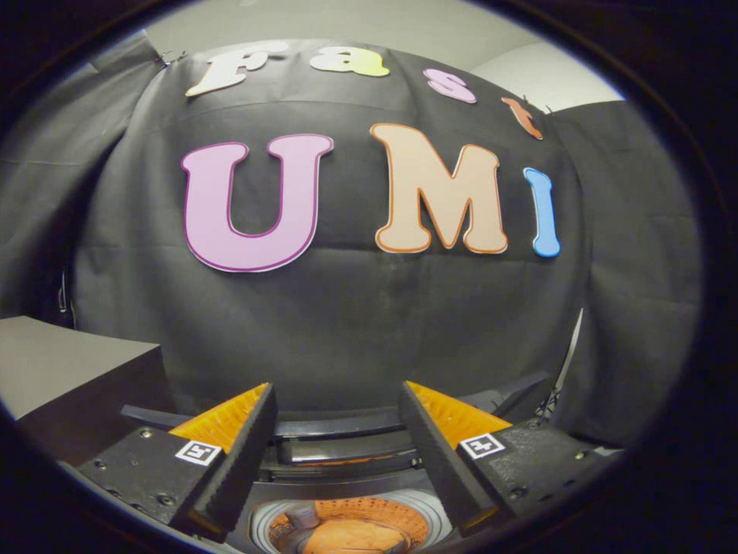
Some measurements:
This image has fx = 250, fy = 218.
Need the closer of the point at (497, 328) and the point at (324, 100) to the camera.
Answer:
the point at (324, 100)
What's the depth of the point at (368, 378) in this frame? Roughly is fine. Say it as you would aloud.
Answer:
four hundred fifty-six millimetres
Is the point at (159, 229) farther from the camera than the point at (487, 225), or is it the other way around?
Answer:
the point at (487, 225)
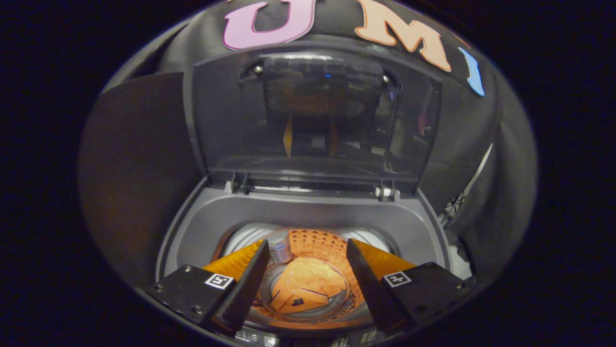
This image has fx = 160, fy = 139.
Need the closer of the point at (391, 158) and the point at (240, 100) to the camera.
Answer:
the point at (240, 100)
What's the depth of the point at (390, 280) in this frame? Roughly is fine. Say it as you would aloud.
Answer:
sixty-one millimetres
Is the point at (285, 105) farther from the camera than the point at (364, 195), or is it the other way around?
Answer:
the point at (364, 195)
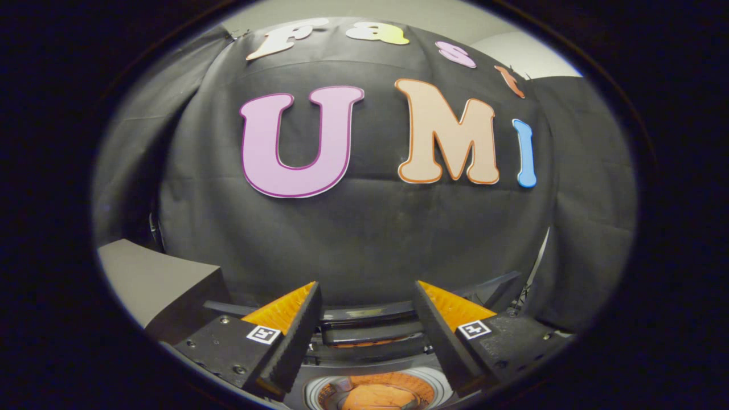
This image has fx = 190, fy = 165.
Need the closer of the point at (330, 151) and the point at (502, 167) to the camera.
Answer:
the point at (330, 151)
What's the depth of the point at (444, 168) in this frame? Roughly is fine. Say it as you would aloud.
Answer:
three hundred ninety millimetres
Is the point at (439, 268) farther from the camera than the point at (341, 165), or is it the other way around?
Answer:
the point at (439, 268)
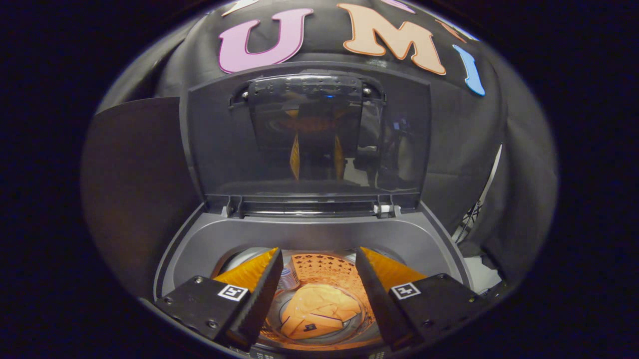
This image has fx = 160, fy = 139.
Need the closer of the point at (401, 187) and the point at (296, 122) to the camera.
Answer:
the point at (296, 122)
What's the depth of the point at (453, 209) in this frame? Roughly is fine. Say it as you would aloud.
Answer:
five hundred forty-five millimetres
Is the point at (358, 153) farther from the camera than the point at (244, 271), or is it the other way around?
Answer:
the point at (358, 153)
